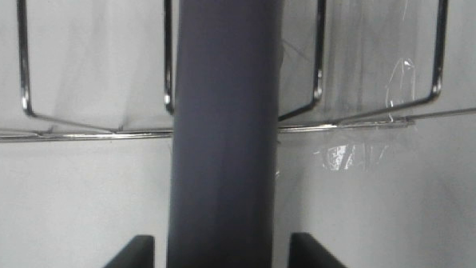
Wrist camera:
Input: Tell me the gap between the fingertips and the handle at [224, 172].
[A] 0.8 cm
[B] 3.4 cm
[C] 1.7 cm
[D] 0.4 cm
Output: [B]
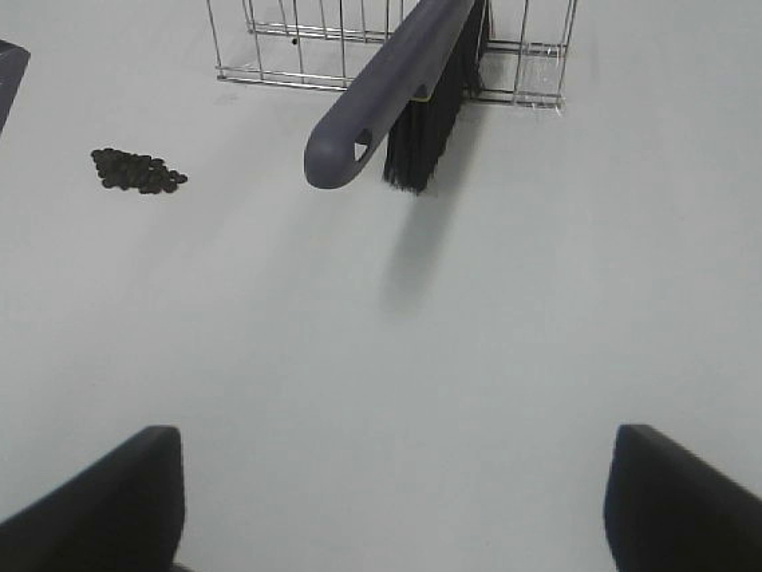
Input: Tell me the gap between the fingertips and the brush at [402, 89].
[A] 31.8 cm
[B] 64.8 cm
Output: [A]
